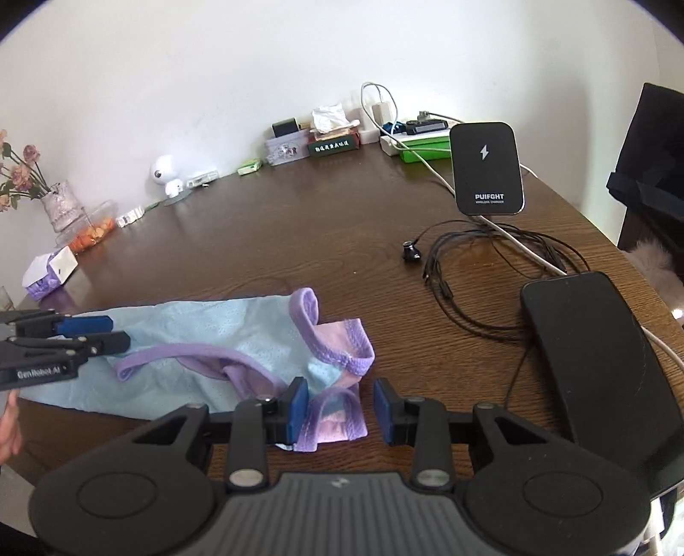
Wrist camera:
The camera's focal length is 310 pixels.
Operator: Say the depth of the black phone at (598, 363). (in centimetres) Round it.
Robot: 13 cm.
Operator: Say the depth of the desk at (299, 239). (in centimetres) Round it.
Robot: 34 cm.
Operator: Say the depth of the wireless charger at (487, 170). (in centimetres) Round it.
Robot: 23 cm.
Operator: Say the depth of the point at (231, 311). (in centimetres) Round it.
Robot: 24 cm.
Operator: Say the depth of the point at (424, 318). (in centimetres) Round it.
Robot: 21 cm.
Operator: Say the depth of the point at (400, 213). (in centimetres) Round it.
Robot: 33 cm.
